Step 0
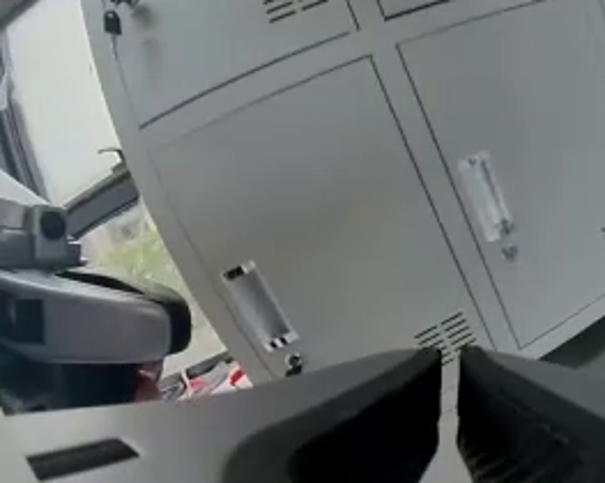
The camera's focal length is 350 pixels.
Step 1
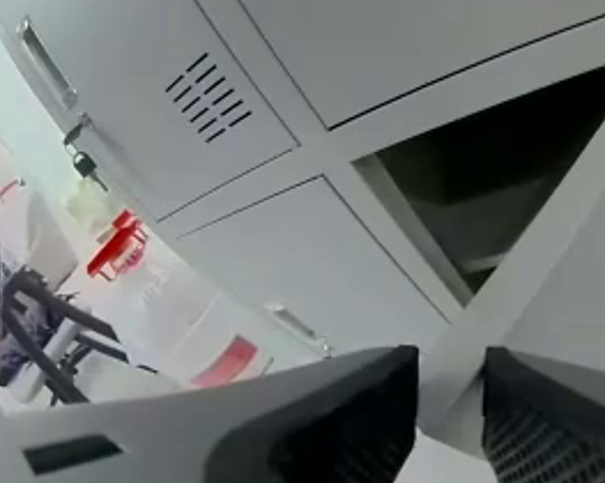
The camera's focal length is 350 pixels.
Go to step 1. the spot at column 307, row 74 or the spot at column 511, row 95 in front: The spot at column 511, row 95.
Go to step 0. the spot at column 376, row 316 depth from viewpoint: 417 mm.
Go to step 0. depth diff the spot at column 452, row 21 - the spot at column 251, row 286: -117 mm.
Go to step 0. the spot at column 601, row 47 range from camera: 281 mm.
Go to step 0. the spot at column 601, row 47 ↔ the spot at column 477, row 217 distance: 292 mm.
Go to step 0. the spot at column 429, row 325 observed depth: 412 mm.
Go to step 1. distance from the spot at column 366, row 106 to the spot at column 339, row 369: 194 mm.
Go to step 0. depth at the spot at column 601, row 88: 296 mm.
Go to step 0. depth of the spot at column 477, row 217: 368 mm.
